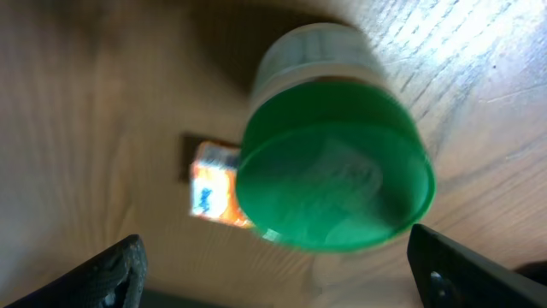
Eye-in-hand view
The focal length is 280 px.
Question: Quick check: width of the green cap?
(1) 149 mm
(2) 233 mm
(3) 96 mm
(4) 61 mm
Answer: (4) 61 mm

